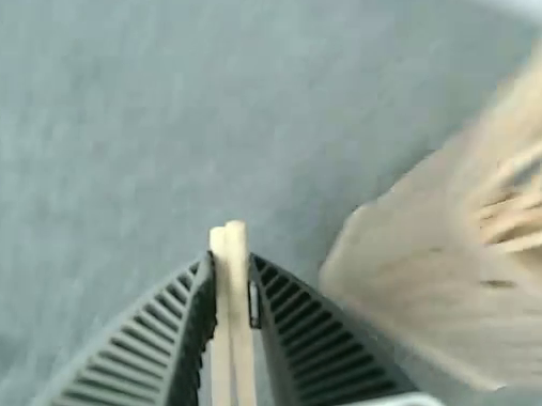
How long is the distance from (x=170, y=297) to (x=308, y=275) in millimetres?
209

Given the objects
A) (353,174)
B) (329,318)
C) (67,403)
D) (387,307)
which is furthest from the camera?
(353,174)

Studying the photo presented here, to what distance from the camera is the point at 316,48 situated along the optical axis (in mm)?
361

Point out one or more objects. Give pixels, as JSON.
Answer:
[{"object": "basket", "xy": [436, 294]}]

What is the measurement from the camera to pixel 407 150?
0.353 metres

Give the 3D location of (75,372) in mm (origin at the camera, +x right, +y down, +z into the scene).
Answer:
(-36, 31, 88)

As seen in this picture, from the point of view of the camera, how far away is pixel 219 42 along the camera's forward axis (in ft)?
1.137

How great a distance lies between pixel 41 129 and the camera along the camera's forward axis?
306mm

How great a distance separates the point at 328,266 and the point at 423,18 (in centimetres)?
22.0

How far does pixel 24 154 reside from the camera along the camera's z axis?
0.984 feet

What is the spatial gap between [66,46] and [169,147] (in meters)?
0.096

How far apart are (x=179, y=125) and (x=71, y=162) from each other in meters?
0.072

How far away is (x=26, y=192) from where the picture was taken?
29.4cm

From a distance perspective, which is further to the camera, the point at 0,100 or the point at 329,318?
the point at 0,100

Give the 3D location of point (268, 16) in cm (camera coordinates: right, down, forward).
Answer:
(-0.2, -13.8, 36.0)

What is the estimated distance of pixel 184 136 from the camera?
323 millimetres

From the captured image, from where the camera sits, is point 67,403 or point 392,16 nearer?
point 67,403

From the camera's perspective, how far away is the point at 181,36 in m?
0.342
